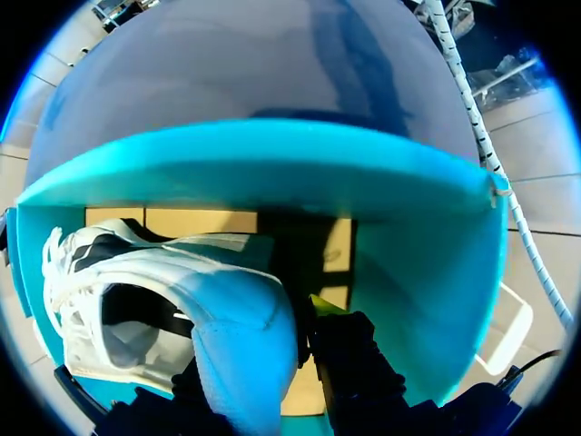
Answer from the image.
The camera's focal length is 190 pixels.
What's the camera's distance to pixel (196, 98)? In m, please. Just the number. 0.166
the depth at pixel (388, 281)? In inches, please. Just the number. 4.1
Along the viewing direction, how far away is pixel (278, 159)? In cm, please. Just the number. 3.3
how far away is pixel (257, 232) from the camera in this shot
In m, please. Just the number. 0.166
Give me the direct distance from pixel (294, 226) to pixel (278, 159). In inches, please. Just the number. 5.3
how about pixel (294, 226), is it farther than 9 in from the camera No
